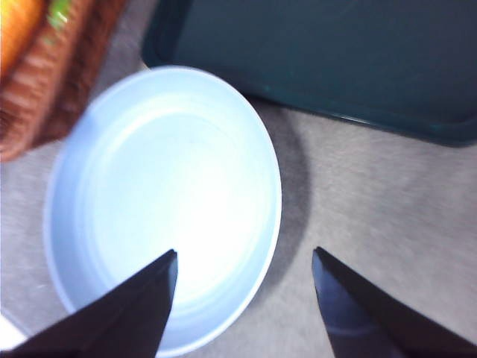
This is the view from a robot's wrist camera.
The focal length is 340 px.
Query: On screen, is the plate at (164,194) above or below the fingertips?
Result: above
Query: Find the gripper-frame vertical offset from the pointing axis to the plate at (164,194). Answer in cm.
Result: down 3.5 cm
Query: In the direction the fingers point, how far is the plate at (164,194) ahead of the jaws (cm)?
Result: 13.6 cm
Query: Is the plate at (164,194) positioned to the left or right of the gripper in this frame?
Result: left
